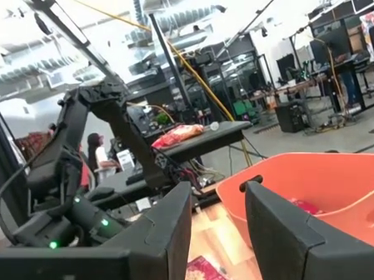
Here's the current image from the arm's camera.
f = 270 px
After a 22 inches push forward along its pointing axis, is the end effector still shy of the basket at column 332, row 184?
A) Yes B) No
B
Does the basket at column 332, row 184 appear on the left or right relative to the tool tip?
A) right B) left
A
